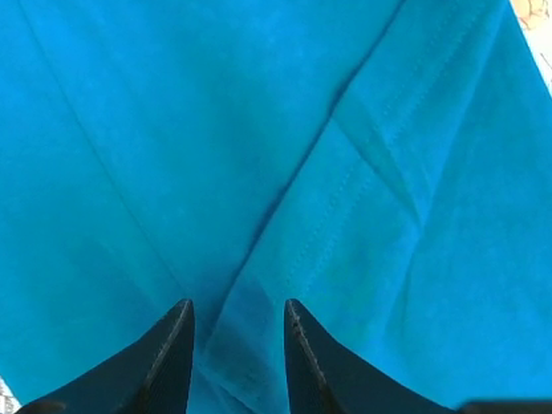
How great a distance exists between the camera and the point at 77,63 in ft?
0.524

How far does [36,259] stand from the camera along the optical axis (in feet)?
0.533

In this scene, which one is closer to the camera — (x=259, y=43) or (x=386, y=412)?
(x=386, y=412)

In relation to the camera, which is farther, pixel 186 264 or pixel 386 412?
pixel 186 264

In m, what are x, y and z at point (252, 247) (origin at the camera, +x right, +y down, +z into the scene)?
(-0.007, 0.013, 0.165)

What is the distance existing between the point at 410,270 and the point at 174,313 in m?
0.083

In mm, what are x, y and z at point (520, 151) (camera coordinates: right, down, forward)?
(78, -17, 173)

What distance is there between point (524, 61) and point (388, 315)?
0.294 ft

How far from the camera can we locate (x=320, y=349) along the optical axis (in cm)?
10.2

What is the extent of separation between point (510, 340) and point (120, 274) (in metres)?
0.132

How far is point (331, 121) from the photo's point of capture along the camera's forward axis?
0.164m

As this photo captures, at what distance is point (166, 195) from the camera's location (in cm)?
16.4

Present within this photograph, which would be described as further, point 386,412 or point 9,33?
point 9,33

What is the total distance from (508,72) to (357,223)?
6.7 cm

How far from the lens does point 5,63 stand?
0.159m

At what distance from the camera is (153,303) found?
167mm

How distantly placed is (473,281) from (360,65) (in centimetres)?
8.0

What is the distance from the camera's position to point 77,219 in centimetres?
16.3

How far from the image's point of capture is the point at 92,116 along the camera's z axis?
0.160 metres

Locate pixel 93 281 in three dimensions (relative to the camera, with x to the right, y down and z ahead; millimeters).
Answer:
(-59, 24, 165)

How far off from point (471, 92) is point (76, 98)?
4.73 inches
